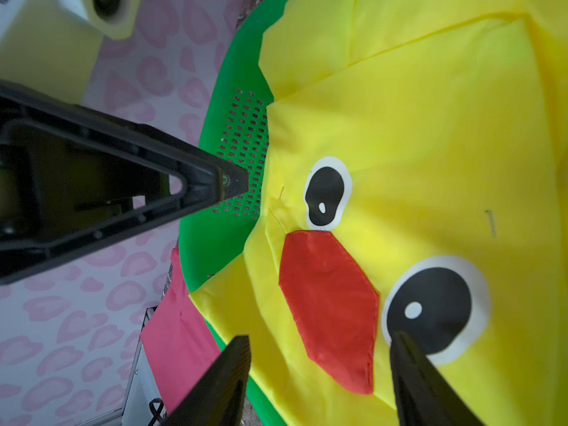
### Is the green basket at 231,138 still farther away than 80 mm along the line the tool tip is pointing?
Yes.

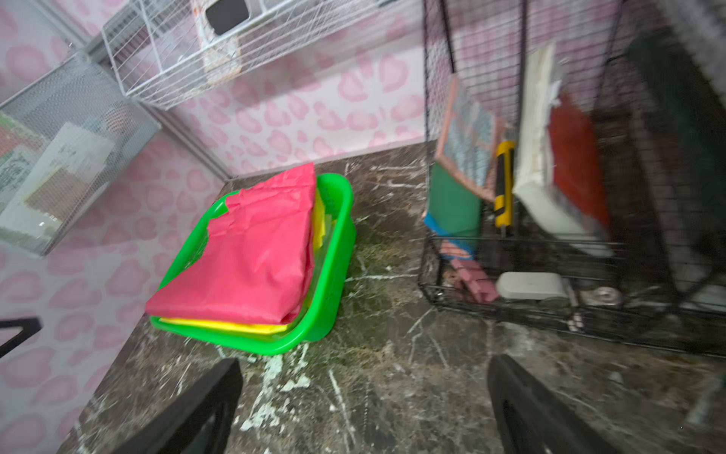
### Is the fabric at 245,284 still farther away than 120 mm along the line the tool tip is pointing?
Yes.

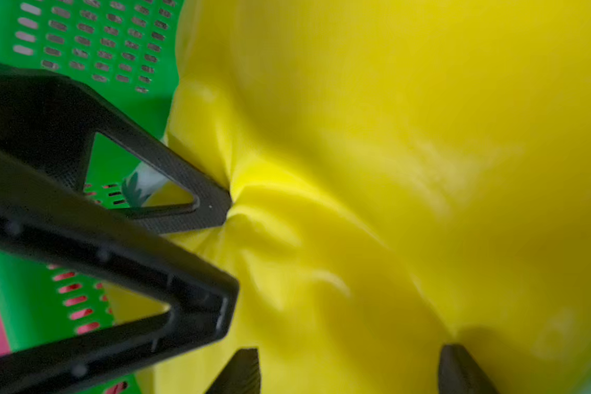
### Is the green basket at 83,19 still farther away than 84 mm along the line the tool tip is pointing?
Yes.

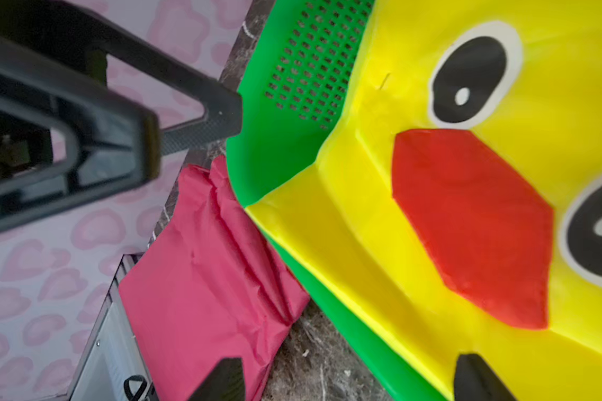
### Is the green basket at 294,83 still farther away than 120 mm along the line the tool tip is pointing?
Yes.

